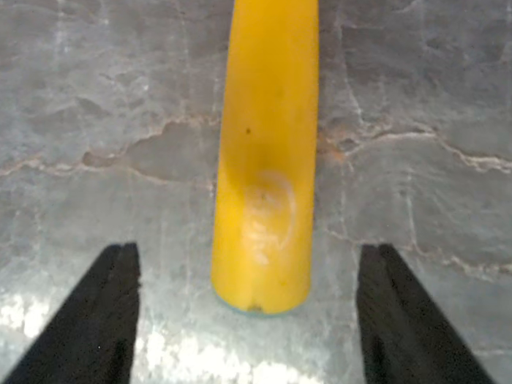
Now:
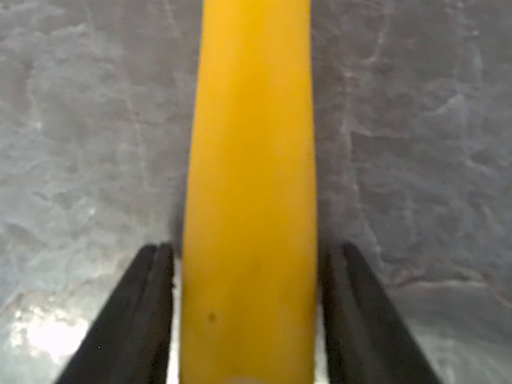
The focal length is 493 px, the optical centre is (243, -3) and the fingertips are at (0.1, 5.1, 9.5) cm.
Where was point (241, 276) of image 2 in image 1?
[270, 100]
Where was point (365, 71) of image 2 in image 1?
out of view
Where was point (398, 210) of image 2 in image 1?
[374, 82]
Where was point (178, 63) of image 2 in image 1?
out of view
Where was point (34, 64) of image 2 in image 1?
out of view
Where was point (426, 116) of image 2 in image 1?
[396, 14]
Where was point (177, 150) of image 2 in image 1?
[213, 39]
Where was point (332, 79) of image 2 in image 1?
out of view
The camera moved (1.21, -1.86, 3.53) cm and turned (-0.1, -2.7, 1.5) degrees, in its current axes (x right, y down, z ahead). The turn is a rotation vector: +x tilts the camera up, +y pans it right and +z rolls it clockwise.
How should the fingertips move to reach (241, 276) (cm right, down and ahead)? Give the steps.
Same point in image 1: (270, 100)
Lens distortion: small
With the camera's turn undone = (270, 100) rotated by (0.1, 2.7, -1.5) degrees = (296, 98)
Shift in y = 98 - 276 = -178 px
Pixels from centre = 98 - (-3) = 101 px
Depth = (focal length * move down - pixels from centre * move ahead) / shift = (493 * (-1.86) - 101 * 3.53) / (-178) = (-916.98 - 356.53) / (-178) = -1273.51 / (-178) = 7.2 cm
Right of the camera: about 0.0 cm
Down from the camera: about 3.8 cm
From the fingertips = (right, down, depth) - fingertips = (0.0, 3.8, 7.2) - (0.1, 5.1, 9.5) = (-0.1, -1.3, -2.3) cm
Between the fingers? no
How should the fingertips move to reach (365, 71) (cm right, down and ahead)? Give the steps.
Same point in image 1: out of view, so can't triangulate
Depth: about 9.5 cm
Right of the camera = (x - centre x) * depth / focal length = (365 - 243) * 9.5 / 493 = 2.4 cm
Down from the camera = (y - centre y) * depth / focal length = (71 - (-3)) * 9.5 / 493 = 1.4 cm
From the fingertips = (right, down, depth) - fingertips = (2.4, 1.4, 9.5) - (0.1, 5.1, 9.5) = (2.3, -3.7, 0.0) cm
Between the fingers? no
